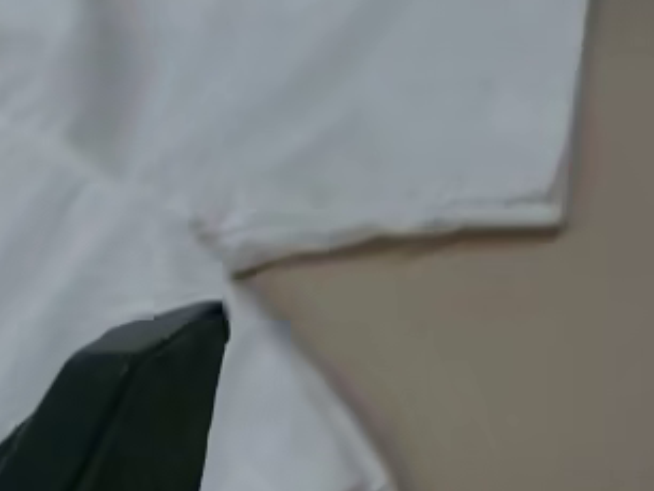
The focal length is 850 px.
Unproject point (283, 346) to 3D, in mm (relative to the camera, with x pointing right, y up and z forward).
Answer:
(-10, -25, 210)

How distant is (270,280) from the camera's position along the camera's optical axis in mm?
230

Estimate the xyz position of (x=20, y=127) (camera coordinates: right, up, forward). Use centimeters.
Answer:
(-10.5, 4.1, 30.8)

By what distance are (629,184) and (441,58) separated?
2.73 inches

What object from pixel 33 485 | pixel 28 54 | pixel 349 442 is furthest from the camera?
pixel 28 54

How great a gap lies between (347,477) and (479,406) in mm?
33

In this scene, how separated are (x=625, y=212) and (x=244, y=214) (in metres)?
0.101

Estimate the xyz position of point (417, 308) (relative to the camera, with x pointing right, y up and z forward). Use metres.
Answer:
(0.023, -0.015, 0.208)

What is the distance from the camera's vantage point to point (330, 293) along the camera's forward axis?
0.220 meters

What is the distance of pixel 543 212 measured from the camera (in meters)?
0.213

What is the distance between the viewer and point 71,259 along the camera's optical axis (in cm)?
24.5

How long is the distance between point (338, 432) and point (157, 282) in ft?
0.230

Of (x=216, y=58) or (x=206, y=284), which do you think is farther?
(x=216, y=58)

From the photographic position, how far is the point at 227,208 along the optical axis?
0.779ft

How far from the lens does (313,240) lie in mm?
228

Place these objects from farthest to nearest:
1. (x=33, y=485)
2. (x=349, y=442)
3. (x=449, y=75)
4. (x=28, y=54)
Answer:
(x=28, y=54) → (x=449, y=75) → (x=349, y=442) → (x=33, y=485)

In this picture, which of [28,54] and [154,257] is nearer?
[154,257]

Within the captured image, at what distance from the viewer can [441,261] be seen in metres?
0.215

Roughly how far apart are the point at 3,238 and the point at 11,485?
214mm

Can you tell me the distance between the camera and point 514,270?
0.207m

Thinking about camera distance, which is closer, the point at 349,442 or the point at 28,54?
the point at 349,442

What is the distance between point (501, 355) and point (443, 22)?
4.63 inches

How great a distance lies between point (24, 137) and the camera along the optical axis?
0.303m
